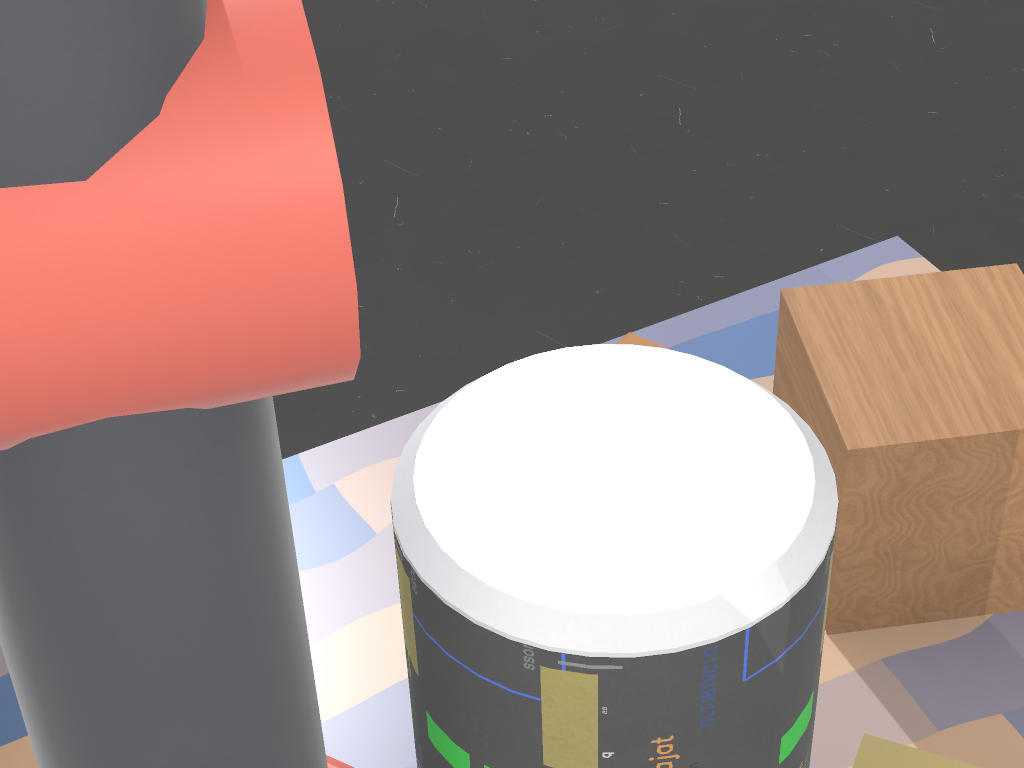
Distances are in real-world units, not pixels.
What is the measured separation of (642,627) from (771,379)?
0.729ft

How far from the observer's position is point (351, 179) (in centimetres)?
210.2

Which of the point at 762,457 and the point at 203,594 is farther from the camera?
the point at 762,457

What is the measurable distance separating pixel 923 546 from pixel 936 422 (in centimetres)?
3.2

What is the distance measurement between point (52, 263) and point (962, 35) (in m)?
2.223

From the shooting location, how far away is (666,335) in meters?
0.511

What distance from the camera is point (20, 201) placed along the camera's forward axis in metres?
0.208

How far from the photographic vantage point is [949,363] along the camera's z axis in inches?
16.09

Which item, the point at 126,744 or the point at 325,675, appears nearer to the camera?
the point at 126,744

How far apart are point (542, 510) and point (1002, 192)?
1.836 m

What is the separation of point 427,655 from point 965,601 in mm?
165

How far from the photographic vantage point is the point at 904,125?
215.2cm

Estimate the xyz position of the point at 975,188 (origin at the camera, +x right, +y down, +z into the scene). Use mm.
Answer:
(510, -215, 2049)

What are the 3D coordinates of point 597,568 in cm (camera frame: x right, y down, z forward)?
(1.3, 2.9, 28.9)

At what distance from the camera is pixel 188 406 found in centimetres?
23.7

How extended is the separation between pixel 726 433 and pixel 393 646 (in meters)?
0.139

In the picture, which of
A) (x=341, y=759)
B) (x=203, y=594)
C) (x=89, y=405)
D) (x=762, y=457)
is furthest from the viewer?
(x=341, y=759)

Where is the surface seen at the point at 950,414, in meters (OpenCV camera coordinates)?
(0.093, 0.006, 0.396)

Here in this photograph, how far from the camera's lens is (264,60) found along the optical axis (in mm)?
214

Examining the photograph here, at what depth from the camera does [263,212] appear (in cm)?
21.4

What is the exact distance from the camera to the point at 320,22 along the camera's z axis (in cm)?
238.4

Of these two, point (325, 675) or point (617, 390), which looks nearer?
point (617, 390)

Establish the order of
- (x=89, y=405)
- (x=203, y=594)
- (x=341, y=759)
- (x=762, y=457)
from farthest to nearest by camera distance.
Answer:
1. (x=341, y=759)
2. (x=762, y=457)
3. (x=203, y=594)
4. (x=89, y=405)
